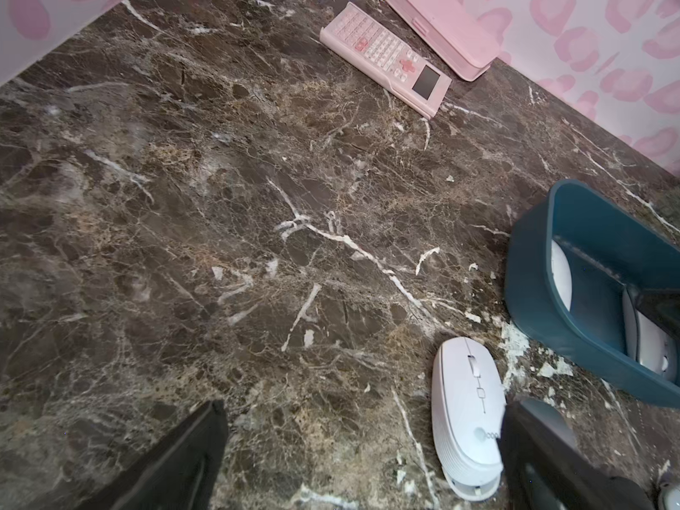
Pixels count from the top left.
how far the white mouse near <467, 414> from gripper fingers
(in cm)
15 cm.
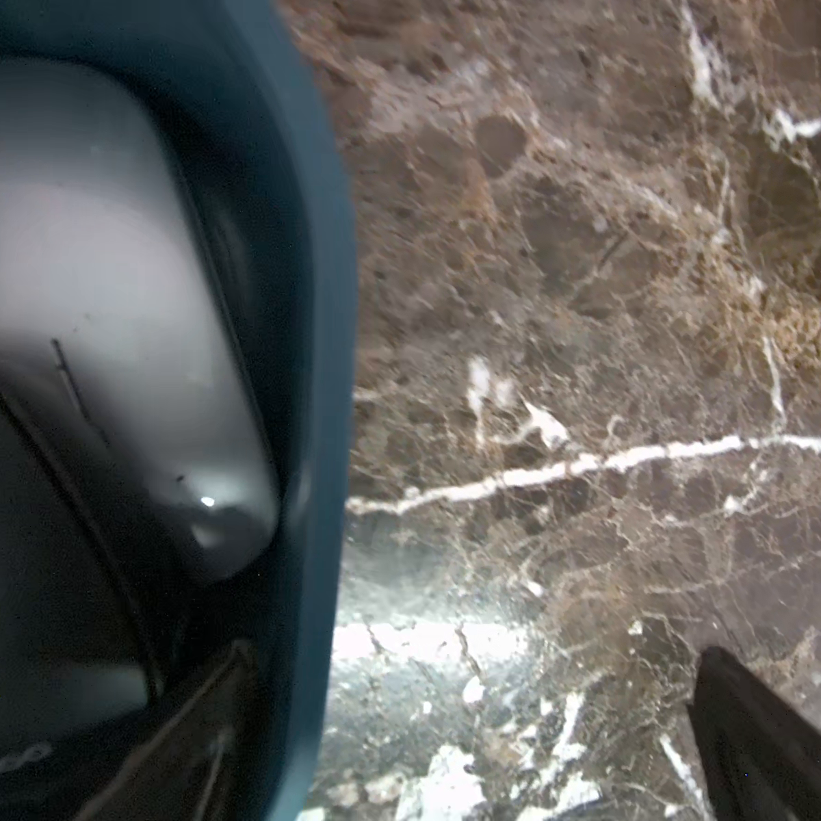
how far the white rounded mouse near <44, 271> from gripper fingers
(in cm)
11 cm.
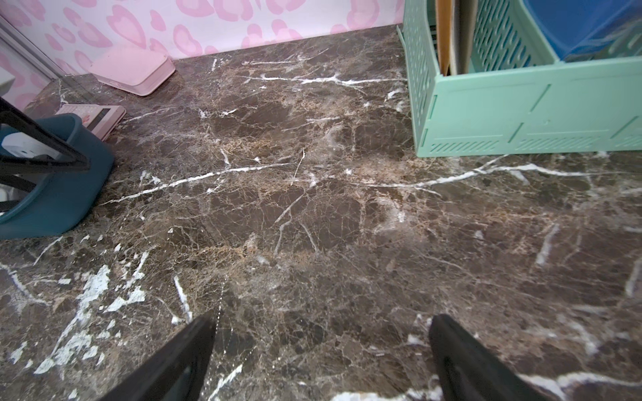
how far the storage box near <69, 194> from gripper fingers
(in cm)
37 cm.
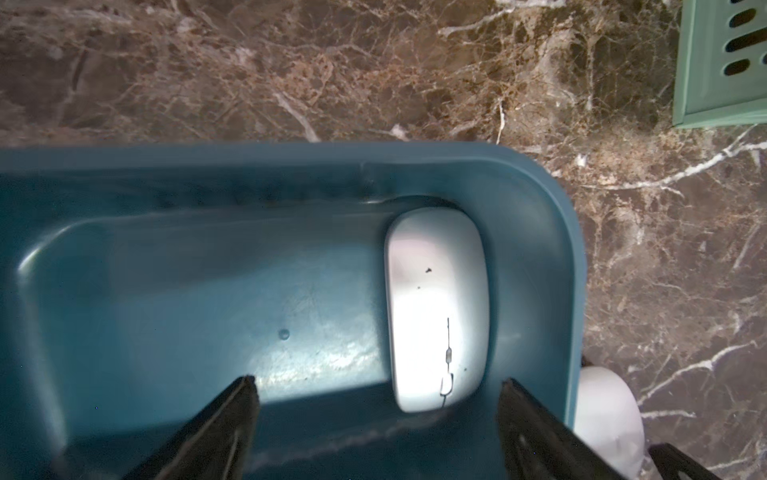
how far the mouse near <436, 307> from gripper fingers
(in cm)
5 cm.
